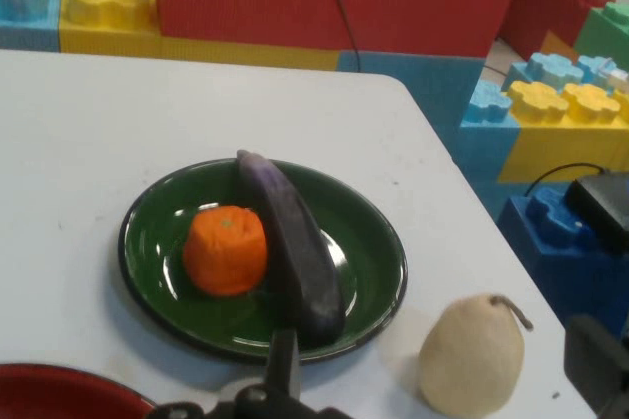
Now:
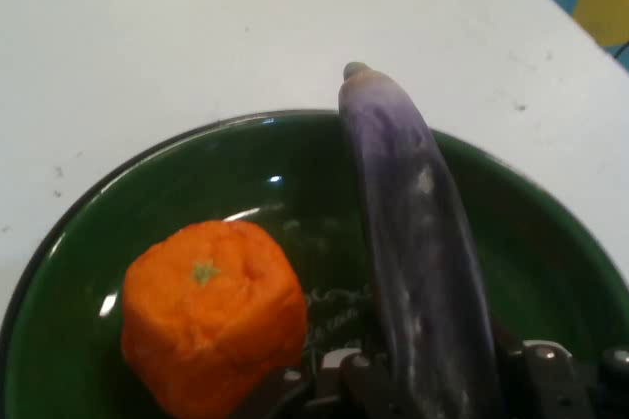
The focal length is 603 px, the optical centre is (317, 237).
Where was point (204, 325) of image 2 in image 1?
[221, 240]
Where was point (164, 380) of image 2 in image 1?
[200, 262]
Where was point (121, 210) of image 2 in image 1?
[191, 200]
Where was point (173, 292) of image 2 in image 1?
[211, 227]
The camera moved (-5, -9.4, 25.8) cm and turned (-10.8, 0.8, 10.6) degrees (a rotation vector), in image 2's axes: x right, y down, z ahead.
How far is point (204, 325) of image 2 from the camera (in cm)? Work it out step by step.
In image 1: (221, 240)
Lens distortion: small
With the camera's turn undone = (221, 240) rotated by (10.8, -0.8, -10.6) degrees = (203, 145)
Disparity in y = 145 - 325 = -180 px
Pixels from centre = 145 - 237 = -92 px
Depth = (focal length * move down - pixels from centre * move ahead) / disparity = (603 * (-9.4) - (-92) * 25.8) / (-180) = (-5668.2 - (-2373.6)) / (-180) = -3294.6 / (-180) = 18.3 cm
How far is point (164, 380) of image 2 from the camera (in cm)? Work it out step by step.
In image 1: (200, 262)
Lens distortion: small
With the camera's turn undone = (200, 262) rotated by (10.8, -0.8, -10.6) degrees = (187, 170)
Disparity in y = 170 - 380 = -210 px
Pixels from centre = 170 - 237 = -67 px
Depth = (focal length * move down - pixels from centre * move ahead) / disparity = (603 * (-9.4) - (-67) * 25.8) / (-210) = (-5668.2 - (-1728.6)) / (-210) = -3939.6 / (-210) = 18.8 cm
